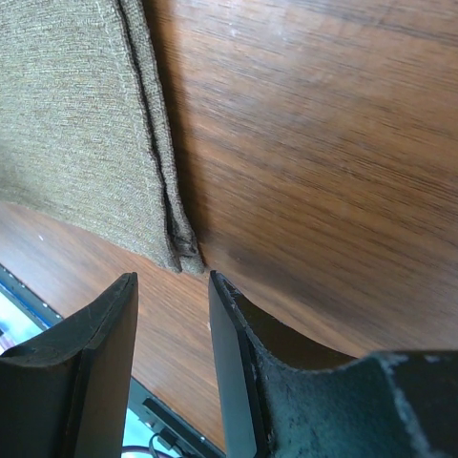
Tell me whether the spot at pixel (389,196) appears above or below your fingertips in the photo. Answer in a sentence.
The spot at pixel (389,196) appears above the fingertips in the photo.

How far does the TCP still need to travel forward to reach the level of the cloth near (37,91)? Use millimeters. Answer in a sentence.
The fingertips would draw even with the cloth near (37,91) after a forward move of 70 millimeters.

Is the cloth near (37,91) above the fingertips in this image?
Yes.

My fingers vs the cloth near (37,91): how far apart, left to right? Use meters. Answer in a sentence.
The left/right displacement of the cloth near (37,91) relative to the tool tip is 0.059 meters left.

